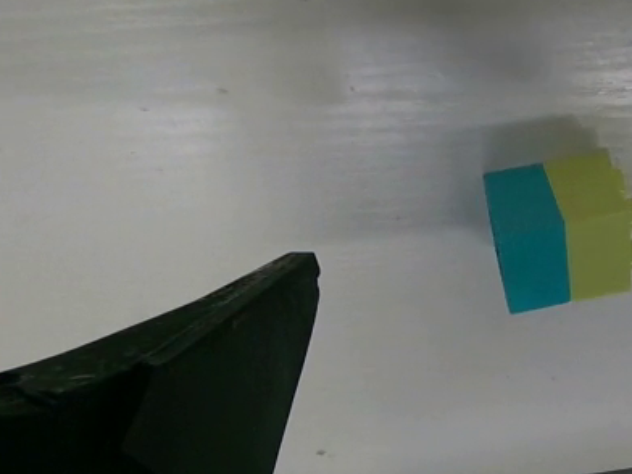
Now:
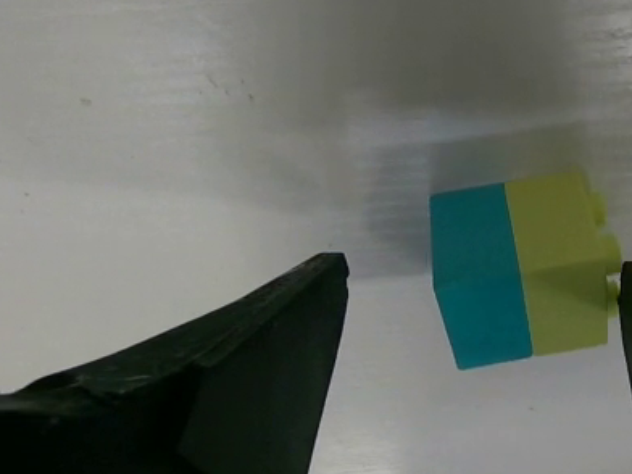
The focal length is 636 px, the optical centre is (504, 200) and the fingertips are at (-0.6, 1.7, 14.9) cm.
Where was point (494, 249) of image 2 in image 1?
[541, 211]
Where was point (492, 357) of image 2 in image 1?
[538, 302]
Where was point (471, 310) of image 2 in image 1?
[524, 259]
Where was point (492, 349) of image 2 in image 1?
[538, 295]
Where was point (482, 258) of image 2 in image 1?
[532, 217]
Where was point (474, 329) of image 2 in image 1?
[524, 278]
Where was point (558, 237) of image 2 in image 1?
[591, 202]
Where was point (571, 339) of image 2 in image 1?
[602, 288]
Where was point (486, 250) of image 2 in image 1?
[534, 211]
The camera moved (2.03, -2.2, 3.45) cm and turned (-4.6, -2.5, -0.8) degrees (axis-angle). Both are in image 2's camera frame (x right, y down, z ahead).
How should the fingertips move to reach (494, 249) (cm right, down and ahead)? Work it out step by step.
In image 1: (541, 211)
Lens distortion: small
Without the rotation = (541, 211) rotated by (4.6, 2.5, 0.8) degrees = (569, 161)
Shift in y = 161 - 249 = -88 px
Pixels from centre = 161 - 200 = -39 px
Depth = (focal length × move down - pixels from centre × move ahead) / shift = (636 × (-2.2) - (-39) × 3.45) / (-88) = (-1399.2 - (-134.55)) / (-88) = -1264.65 / (-88) = 14.4 cm
Right of the camera = (x - centre x) × depth / focal length = (494 - 504) × 14.4 / 636 = -0.2 cm
Down from the camera = (y - centre y) × depth / focal length = (249 - 200) × 14.4 / 636 = 1.1 cm
Offset = (right, down, depth) - fingertips = (-0.2, 1.1, 14.4) - (-0.6, 1.7, 14.9) = (0.4, -0.6, -0.5) cm
Between the fingers? yes
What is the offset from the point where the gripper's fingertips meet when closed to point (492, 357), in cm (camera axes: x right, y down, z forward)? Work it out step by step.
In image 1: (538, 302)
Lens distortion: small
Without the rotation = (538, 302) rotated by (4.6, 2.5, 0.8) degrees = (564, 251)
Shift in y = 251 - 357 = -106 px
Pixels from centre = 251 - 200 = 51 px
Depth = (focal length × move down - pixels from centre × move ahead) / shift = (636 × (-2.2) - 51 × 3.45) / (-106) = (-1399.2 - 175.95) / (-106) = -1575.15 / (-106) = 14.9 cm
Right of the camera = (x - centre x) × depth / focal length = (492 - 504) × 14.9 / 636 = -0.3 cm
Down from the camera = (y - centre y) × depth / focal length = (357 - 200) × 14.9 / 636 = 3.7 cm
Offset = (right, down, depth) - fingertips = (-0.3, 3.7, 14.9) - (-0.6, 1.7, 14.9) = (0.3, 2.0, 0.0) cm
Between the fingers? maybe
